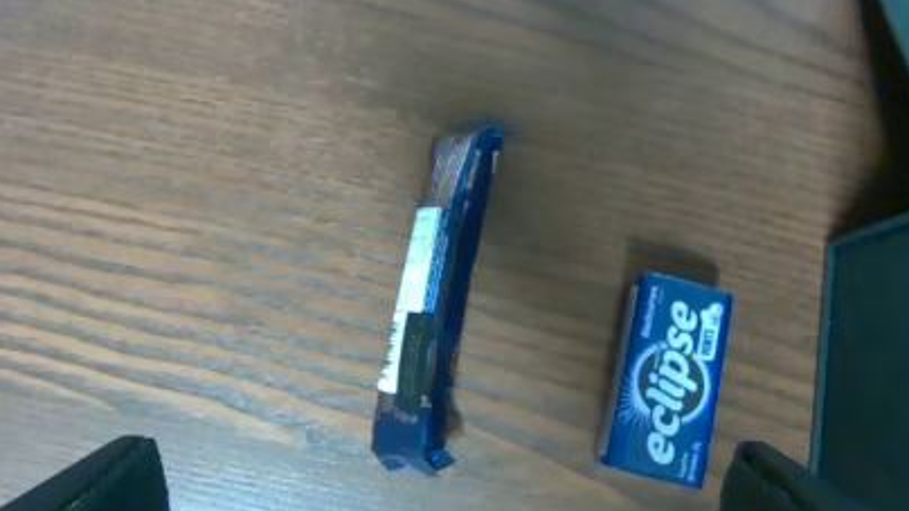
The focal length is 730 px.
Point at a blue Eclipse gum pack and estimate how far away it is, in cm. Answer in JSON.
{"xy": [680, 311], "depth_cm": 28.6}
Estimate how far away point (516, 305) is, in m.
0.306
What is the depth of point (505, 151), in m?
0.321
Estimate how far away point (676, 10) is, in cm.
34.2
